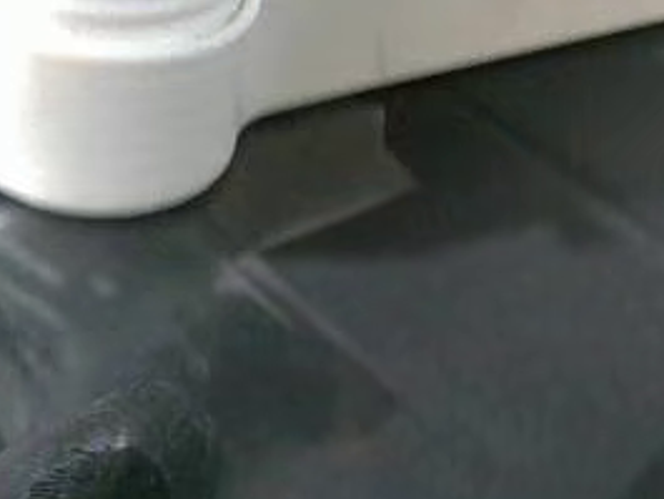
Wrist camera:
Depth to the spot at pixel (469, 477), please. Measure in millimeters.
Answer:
It's 165 millimeters away.
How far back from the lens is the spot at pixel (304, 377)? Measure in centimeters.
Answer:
I'd estimate 17.6 centimeters.
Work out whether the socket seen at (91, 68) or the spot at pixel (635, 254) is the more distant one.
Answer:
The spot at pixel (635, 254).
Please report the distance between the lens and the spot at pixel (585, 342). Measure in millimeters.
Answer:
193 millimeters or so.
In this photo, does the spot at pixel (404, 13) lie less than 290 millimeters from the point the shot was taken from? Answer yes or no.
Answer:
yes
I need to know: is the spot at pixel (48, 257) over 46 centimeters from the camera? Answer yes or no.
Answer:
no
